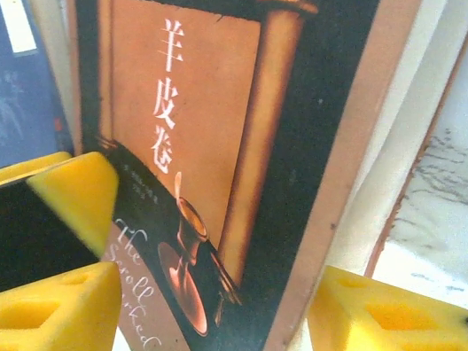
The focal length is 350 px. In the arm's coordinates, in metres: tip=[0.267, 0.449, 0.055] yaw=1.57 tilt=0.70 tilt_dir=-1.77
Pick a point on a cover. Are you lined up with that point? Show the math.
Cover: pixel (222, 40)
Spot straight below the gripper: (244, 257)
Error right in the picture ≈ -0.012 m
Error up in the picture ≈ 0.062 m
Picture right, in the arm's axes = (cos(yaw), sin(yaw)) = (cos(1.57), sin(1.57)) = (0.001, 1.000)
Picture up, in the arm's axes = (-sin(yaw), cos(yaw)) = (-1.000, 0.001)
Move = error right · picture right + error up · picture up = -0.012 · (0.001, 1.000) + 0.062 · (-1.000, 0.001) = (-0.062, -0.012) m
Goal = tip + move = (0.267, 0.449) + (-0.062, -0.012) = (0.205, 0.437) m
Distance to move = √((-0.062)² + (-0.012)²) = 0.063 m
Lined up (within 0.02 m)? 0.063 ≥ 0.02, so no
